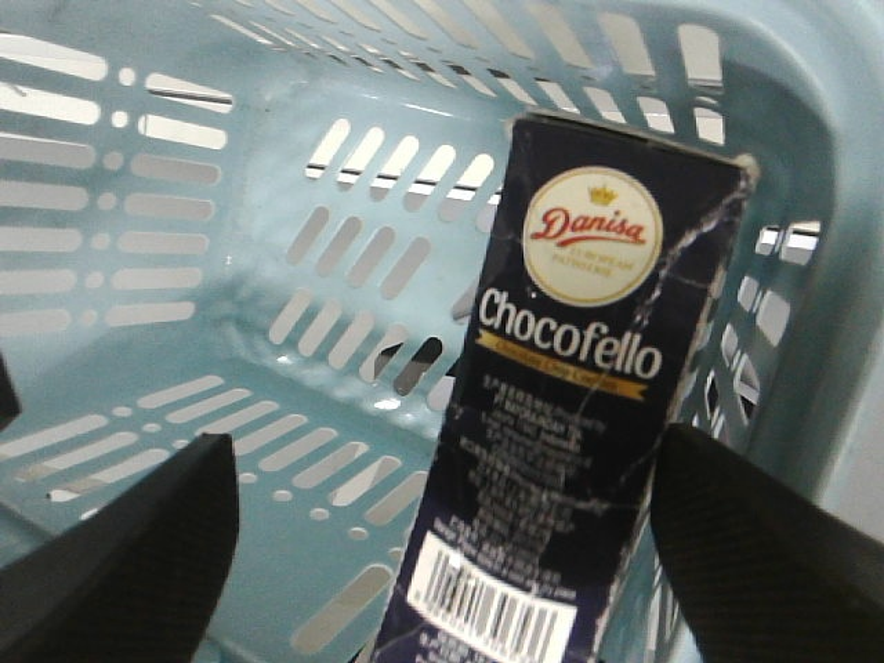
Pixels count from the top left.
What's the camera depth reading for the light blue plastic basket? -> 34.1 cm.
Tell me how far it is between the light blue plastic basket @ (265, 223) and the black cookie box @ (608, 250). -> 25.9 cm.
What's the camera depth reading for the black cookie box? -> 11.3 cm.
